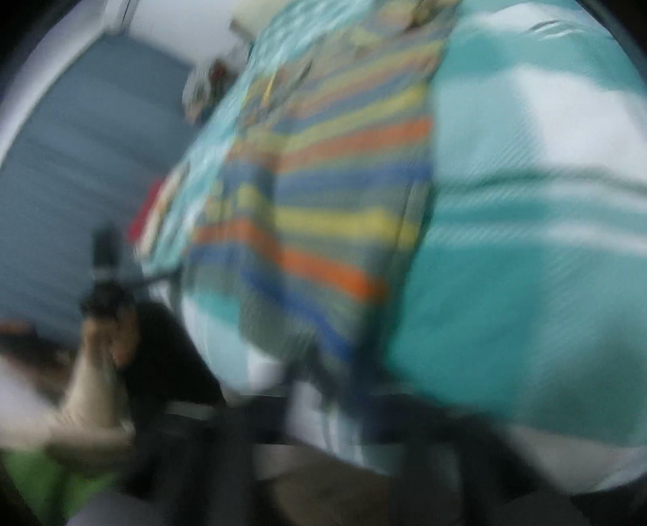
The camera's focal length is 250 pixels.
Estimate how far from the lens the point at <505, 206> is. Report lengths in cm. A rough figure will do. 7
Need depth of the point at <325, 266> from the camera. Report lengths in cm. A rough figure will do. 12
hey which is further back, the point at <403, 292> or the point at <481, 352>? point at <403, 292>
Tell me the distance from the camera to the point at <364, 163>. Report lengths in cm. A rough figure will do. 12
